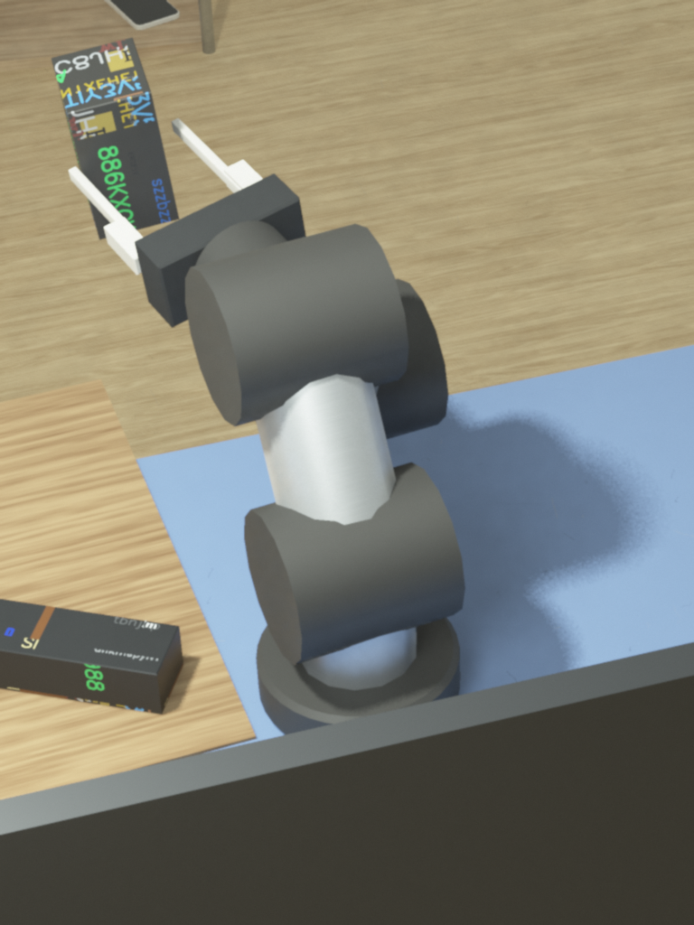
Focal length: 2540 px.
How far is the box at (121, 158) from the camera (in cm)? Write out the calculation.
Actual size ≈ 13.9 cm
Endpoints: (93, 47), (140, 229)
Size in the image = √((140 − 93)² + (229 − 47)²) = 188 px
Distance from the camera = focal length × actual size / size in the image = 2540 × 13.9 / 188 = 187.8 cm
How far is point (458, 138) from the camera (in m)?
3.31
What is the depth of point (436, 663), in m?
1.63
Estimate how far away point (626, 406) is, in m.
1.88
